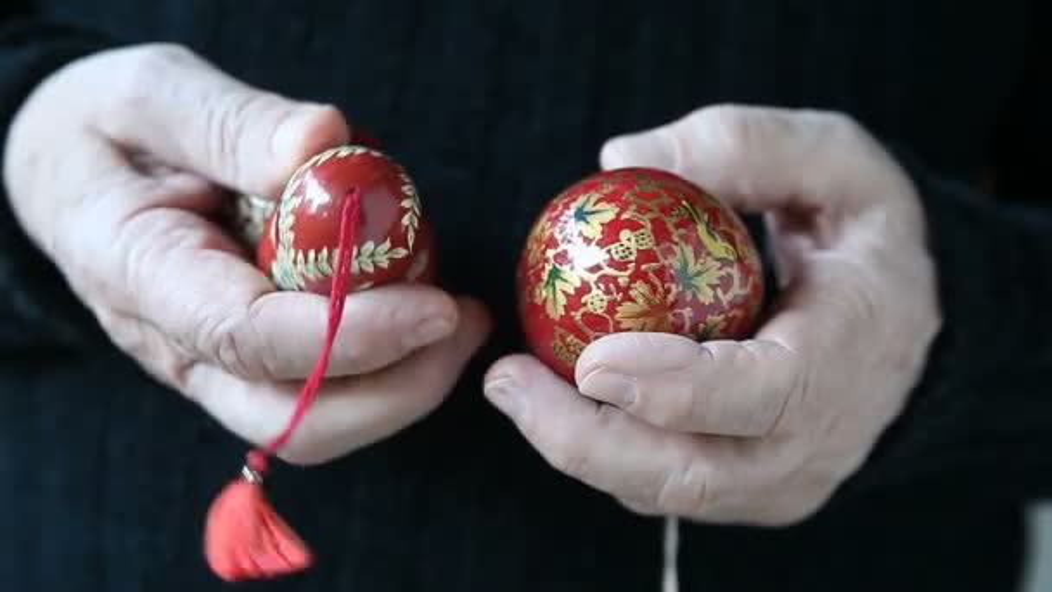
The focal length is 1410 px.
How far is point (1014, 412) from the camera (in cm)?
43.9
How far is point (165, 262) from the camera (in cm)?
35.9
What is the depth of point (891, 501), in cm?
46.3
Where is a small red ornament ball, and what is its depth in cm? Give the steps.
Position in the image: (635, 265)
Endpoints: (518, 279), (755, 251)
Apparent size = √((755 - 518)² + (279 - 251)²) = 239 px
Actual size ≈ 6.0 cm
Distance from the camera = focal length × actual size / apparent size = 1410 × 6.0 / 239 = 35.4 cm
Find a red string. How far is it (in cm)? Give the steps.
Position in the image: (331, 331)
Endpoints: (265, 469), (359, 196)
Apparent size = √((359 - 265)² + (469 - 196)²) = 289 px
Actual size ≈ 6.7 cm
Distance from the camera = focal length × actual size / apparent size = 1410 × 6.7 / 289 = 32.7 cm
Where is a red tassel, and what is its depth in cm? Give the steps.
Position in the image: (243, 501)
Endpoints: (236, 580), (357, 193)
Apparent size = √((357 - 236)² + (580 - 193)²) = 405 px
Actual size ≈ 10.2 cm
Distance from the camera = focal length × actual size / apparent size = 1410 × 10.2 / 405 = 35.5 cm
